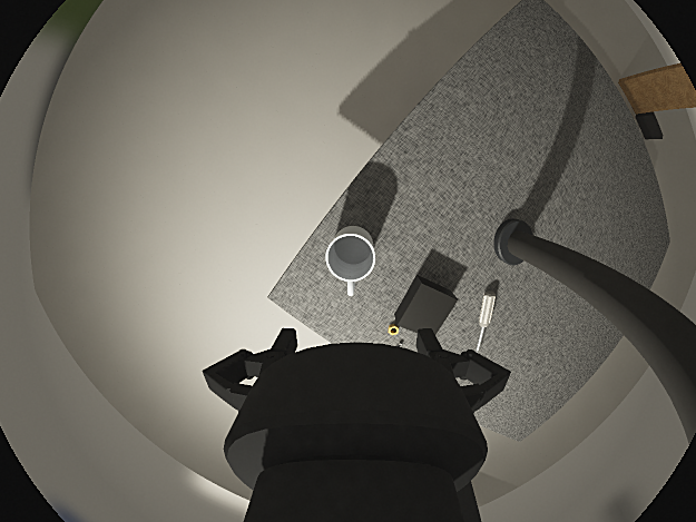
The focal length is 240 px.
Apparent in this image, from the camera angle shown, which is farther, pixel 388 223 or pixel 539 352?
pixel 539 352

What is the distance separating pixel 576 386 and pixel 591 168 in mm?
747

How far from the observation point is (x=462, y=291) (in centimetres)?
43.2

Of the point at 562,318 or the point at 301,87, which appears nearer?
the point at 562,318

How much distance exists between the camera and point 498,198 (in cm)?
37.8

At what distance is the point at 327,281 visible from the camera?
0.444 metres

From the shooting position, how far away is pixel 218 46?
2.594ft

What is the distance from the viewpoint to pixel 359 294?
0.447 meters

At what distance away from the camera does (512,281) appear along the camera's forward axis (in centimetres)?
41.9

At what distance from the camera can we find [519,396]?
51.1 cm

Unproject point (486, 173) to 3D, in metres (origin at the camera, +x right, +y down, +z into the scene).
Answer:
(0.251, -0.160, 0.368)

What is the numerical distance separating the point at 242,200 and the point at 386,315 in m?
0.895

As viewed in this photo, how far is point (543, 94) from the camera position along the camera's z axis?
300 millimetres

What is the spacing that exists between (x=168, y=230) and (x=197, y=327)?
24.10 inches

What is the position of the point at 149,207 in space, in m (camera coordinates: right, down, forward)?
(-1.177, -0.318, 1.063)

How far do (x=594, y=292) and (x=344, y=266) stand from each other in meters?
0.363

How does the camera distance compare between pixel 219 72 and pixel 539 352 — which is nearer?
pixel 539 352
